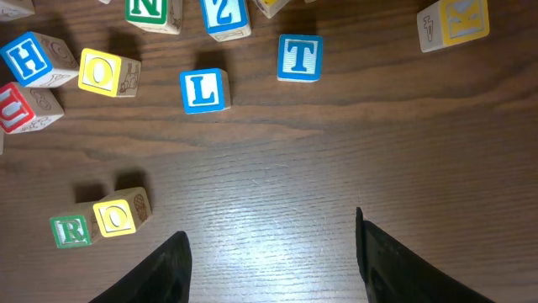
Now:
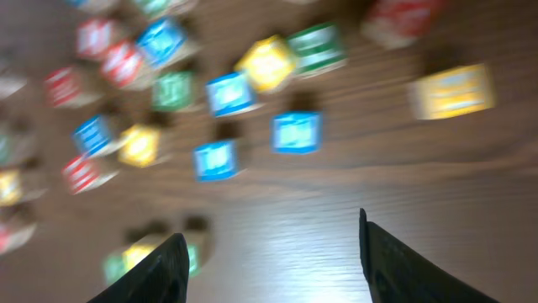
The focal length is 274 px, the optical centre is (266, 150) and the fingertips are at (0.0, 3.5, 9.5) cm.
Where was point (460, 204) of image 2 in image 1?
[447, 141]
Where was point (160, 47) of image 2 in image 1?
out of view
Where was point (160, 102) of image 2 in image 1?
[139, 11]
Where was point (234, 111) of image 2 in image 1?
[230, 29]
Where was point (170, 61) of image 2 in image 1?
out of view
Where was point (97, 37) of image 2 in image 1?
out of view
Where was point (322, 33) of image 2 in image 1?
out of view
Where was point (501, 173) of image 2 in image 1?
[487, 108]
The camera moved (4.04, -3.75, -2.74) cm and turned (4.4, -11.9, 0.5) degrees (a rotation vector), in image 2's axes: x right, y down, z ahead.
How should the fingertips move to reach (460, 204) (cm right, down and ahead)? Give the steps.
Same point in image 1: (447, 141)
Lens distortion: small
Without the rotation = (447, 141) rotated by (-4.4, 11.9, -0.5) degrees = (543, 160)
Shift in x = 543 − 460 = 83 px
Pixels from centre = 543 − 266 = 277 px
Depth = (focal length × move right − pixels from centre × move ahead) ÷ shift = (274 × 4.04 − 277 × (-2.74)) ÷ 83 = (1106.96 − (-758.98)) ÷ 83 = 1865.94 ÷ 83 = 22.5 cm
Right of the camera ≈ 16.2 cm
Down from the camera ≈ 4.6 cm
Offset = (right, down, depth) − fingertips = (16.2, 4.6, 22.5) − (0.0, 3.5, 9.5) = (16.2, 1.1, 13.0) cm
Between the fingers? no
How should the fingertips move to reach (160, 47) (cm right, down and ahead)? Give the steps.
Same point in image 1: out of view, so can't triangulate
Depth by eye ≈ 23.2 cm
Right of the camera = (x − centre x) × depth ÷ focal length = (160 − 266) × 23.2 ÷ 274 = -9.0 cm
Down from the camera = (y − centre y) × depth ÷ focal length = (47 − 150) × 23.2 ÷ 274 = -8.7 cm
Offset = (right, down, depth) − fingertips = (-9.0, -8.7, 23.2) − (0.0, 3.5, 9.5) = (-9.0, -12.2, 13.7) cm
Between the fingers? no
